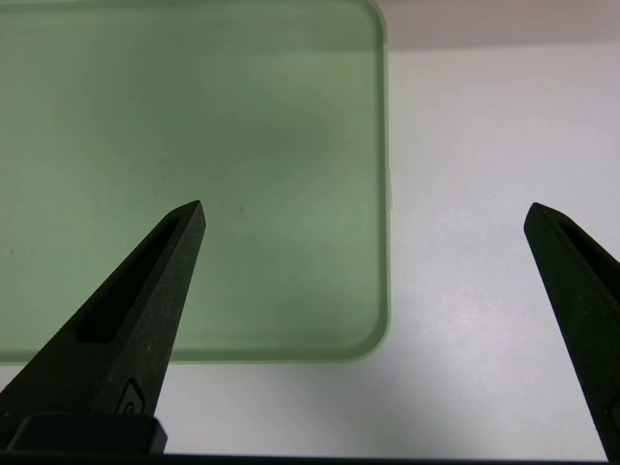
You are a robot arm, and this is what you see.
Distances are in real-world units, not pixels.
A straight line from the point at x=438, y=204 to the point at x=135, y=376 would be 0.269 m long.
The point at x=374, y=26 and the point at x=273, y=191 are 0.140 m apart.
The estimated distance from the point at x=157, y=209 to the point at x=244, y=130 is 0.090 m.
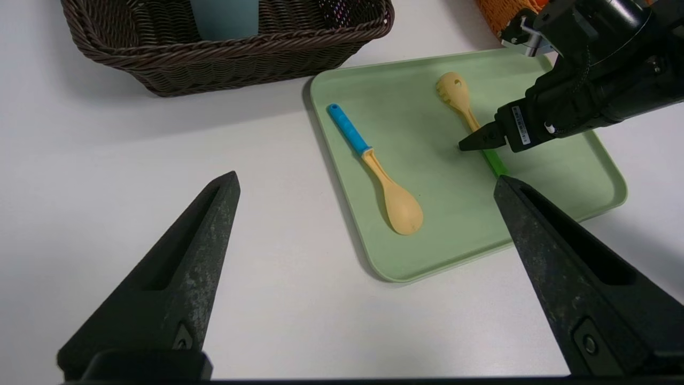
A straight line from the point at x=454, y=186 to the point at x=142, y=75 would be 0.351 m long.
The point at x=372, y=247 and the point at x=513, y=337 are 0.175 m apart.
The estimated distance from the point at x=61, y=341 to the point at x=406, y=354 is 0.300 m.
